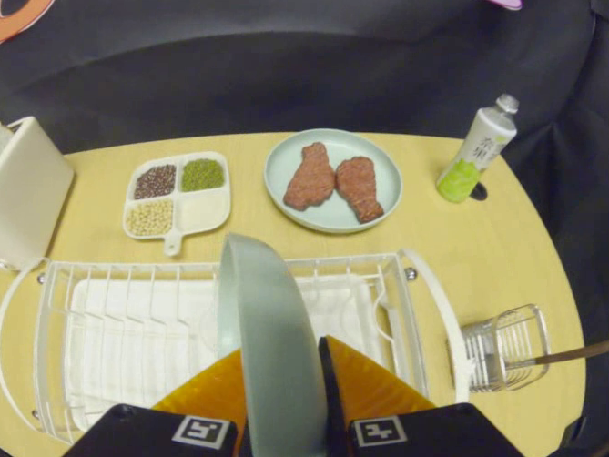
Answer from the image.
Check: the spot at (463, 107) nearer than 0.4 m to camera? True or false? false
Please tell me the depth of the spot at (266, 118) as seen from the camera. 0.592 m, roughly.
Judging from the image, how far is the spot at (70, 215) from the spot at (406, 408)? That's roughly 0.553 m.
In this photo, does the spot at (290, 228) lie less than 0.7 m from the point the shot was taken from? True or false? true
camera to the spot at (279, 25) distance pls 0.395 m from the camera.
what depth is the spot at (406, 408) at The camera is 0.075 m from the spot at (406, 408).
